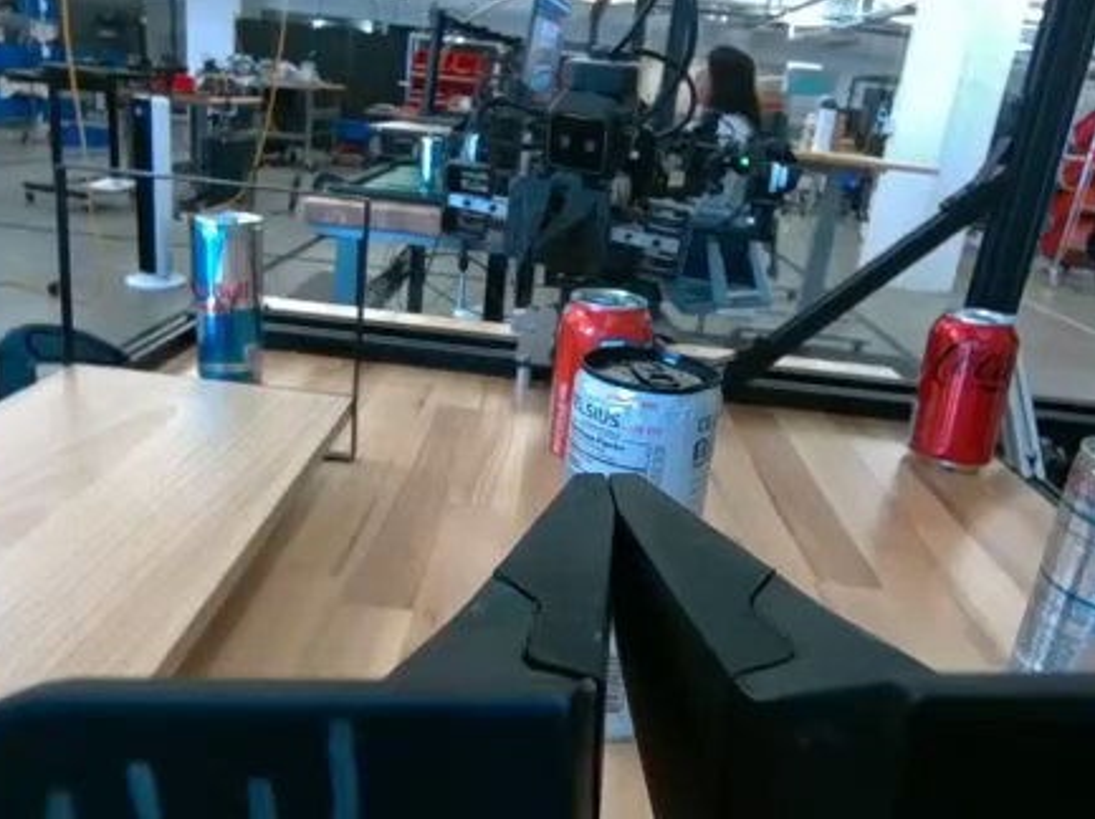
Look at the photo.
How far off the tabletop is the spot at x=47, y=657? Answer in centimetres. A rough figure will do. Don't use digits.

zero centimetres

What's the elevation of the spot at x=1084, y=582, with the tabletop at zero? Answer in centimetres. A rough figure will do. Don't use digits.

eight centimetres

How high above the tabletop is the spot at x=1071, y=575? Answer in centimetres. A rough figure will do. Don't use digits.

eight centimetres

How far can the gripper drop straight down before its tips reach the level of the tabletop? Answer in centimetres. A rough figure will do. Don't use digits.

seventeen centimetres

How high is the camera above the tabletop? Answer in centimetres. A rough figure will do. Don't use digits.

twenty-two centimetres

